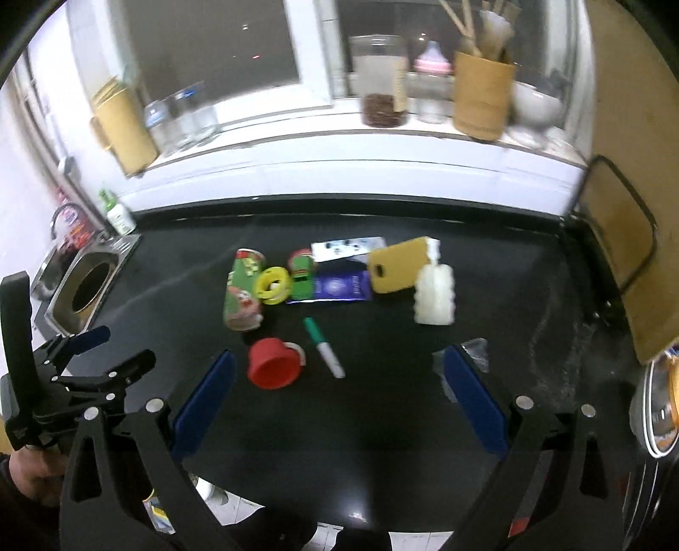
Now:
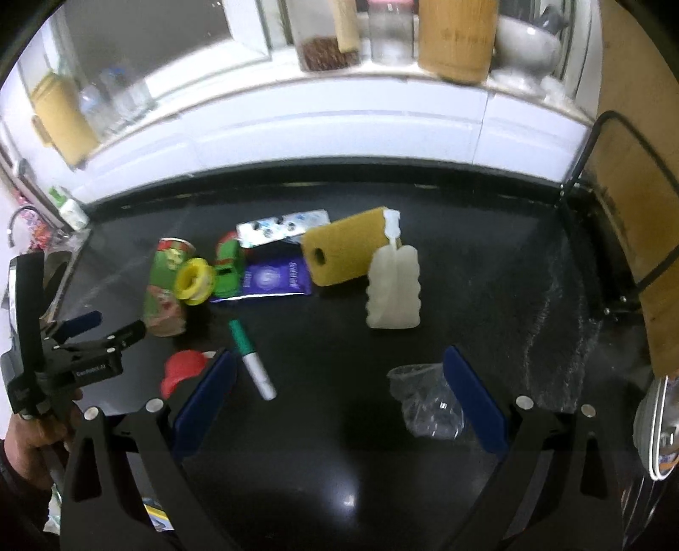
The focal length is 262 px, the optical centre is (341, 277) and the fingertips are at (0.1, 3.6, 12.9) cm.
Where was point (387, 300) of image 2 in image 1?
[429, 304]
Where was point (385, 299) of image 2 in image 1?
[428, 303]
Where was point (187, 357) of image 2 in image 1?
[271, 345]
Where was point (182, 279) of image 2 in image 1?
[262, 283]
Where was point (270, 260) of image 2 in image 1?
[336, 272]
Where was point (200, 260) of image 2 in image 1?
[279, 269]
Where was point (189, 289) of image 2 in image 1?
[270, 291]
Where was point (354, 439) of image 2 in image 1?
[406, 407]
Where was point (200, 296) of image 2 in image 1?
[279, 297]
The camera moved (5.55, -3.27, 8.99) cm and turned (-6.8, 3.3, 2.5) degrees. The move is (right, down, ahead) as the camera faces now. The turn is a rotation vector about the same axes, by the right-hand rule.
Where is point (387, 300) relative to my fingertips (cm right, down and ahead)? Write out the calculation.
Same point in image 1: (429, 304)
Lens distortion: small
With the camera's turn undone = (429, 304) rotated by (6.8, -3.3, -2.5) degrees = (413, 269)
Disparity in y = 269 - 300 = -31 px
Pixels from centre = 269 - 277 = -8 px
Depth = (focal length * move down - pixels from centre * move ahead) / disparity = (262 * (-3.27) - (-8) * 8.99) / (-31) = (-856.74 - (-71.92)) / (-31) = -784.82 / (-31) = 25.3 cm
Right of the camera = (x - centre x) * depth / focal length = (387 - 341) * 25.3 / 262 = 4.4 cm
Down from the camera = (y - centre y) * depth / focal length = (300 - 277) * 25.3 / 262 = 2.2 cm
From the fingertips = (right, down, depth) - fingertips = (4.4, 2.2, 25.3) - (0.1, 3.6, 12.9) = (4.3, -1.4, 12.4) cm
Between the fingers? no
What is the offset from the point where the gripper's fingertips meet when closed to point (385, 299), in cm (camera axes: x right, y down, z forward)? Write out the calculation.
Same point in image 1: (428, 303)
Lens distortion: small
With the camera's turn undone = (428, 303) rotated by (6.8, -3.3, -2.5) degrees = (412, 268)
Disparity in y = 268 - 299 = -31 px
Pixels from centre = 268 - 277 = -9 px
Depth = (focal length * move down - pixels from centre * move ahead) / disparity = (262 * (-3.27) - (-9) * 8.99) / (-31) = (-856.74 - (-80.91)) / (-31) = -775.83 / (-31) = 25.0 cm
Right of the camera = (x - centre x) * depth / focal length = (385 - 341) * 25.0 / 262 = 4.2 cm
Down from the camera = (y - centre y) * depth / focal length = (299 - 277) * 25.0 / 262 = 2.1 cm
From the fingertips = (right, down, depth) - fingertips = (4.2, 2.1, 25.0) - (0.1, 3.6, 12.9) = (4.1, -1.5, 12.1) cm
Between the fingers? no
